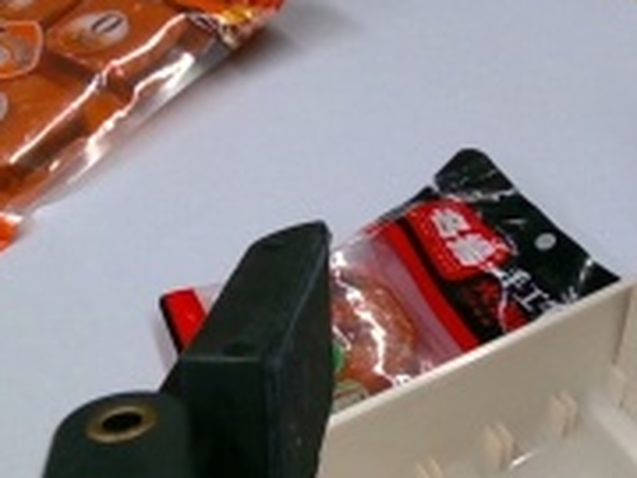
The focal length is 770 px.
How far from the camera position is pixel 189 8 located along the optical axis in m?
0.45

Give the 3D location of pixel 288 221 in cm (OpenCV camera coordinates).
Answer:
(-1.2, -0.8, 34.7)

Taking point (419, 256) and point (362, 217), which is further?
point (362, 217)

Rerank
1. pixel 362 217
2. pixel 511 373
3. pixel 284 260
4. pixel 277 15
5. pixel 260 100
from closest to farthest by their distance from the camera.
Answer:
pixel 284 260
pixel 511 373
pixel 362 217
pixel 260 100
pixel 277 15

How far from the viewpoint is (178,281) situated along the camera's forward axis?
1.072 feet

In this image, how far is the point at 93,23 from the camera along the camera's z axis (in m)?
0.43

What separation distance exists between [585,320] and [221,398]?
0.18 metres

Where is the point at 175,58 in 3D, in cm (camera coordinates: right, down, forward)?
(-7.5, -9.7, 42.7)

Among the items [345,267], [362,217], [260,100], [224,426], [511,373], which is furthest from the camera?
[260,100]

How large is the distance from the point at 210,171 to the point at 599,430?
0.717 ft

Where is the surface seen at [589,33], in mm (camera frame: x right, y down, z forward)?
(164, -125, 447)

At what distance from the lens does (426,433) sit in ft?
0.73

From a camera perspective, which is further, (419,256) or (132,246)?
(132,246)

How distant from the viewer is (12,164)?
37.7 centimetres

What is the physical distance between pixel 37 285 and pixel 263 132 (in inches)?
5.17

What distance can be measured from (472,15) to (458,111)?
4.32 inches

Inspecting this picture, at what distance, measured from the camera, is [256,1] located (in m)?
0.45

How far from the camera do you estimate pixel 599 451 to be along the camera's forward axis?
243mm

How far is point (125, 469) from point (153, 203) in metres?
0.31

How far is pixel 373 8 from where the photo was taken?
0.49m

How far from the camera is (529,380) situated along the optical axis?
230 millimetres

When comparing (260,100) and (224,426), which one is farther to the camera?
(260,100)

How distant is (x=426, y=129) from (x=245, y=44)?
0.14m
